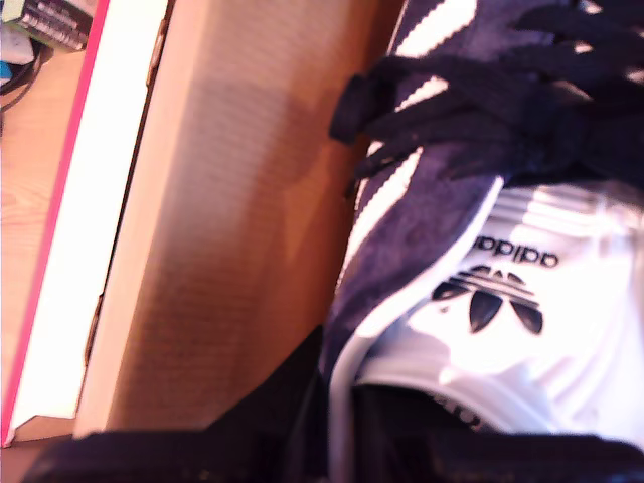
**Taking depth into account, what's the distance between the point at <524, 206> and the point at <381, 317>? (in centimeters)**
3.5 centimetres

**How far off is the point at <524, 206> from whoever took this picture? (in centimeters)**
8.7 centimetres

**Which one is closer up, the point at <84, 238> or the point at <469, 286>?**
the point at <469, 286>

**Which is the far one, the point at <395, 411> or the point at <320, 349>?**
the point at <320, 349>

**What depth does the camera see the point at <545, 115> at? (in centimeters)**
8.2 centimetres

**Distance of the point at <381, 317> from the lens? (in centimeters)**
8.1 centimetres

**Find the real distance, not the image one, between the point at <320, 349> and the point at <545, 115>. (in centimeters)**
7.1 centimetres

